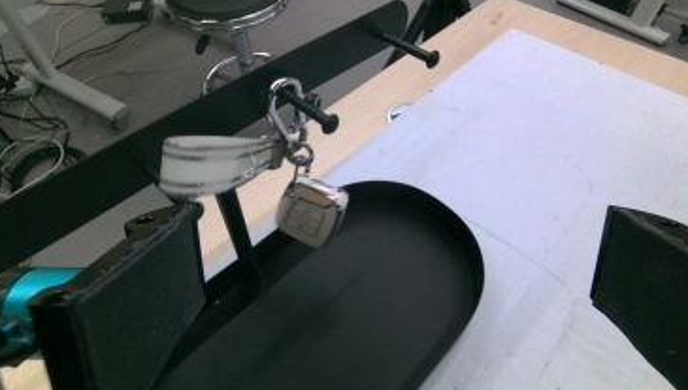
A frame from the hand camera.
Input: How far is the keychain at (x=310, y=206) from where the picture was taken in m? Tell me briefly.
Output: The keychain at (x=310, y=206) sits 0.24m from the camera.
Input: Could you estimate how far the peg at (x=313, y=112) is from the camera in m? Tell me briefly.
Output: The camera sees the peg at (x=313, y=112) at a depth of 0.17m.
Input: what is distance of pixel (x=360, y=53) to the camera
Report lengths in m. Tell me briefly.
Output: The depth of pixel (x=360, y=53) is 0.22m.
